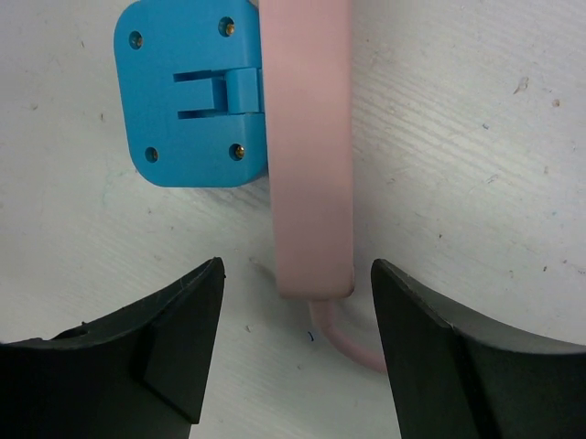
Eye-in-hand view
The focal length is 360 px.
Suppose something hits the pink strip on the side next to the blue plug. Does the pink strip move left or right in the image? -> right
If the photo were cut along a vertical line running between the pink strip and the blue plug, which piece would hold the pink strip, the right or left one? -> right
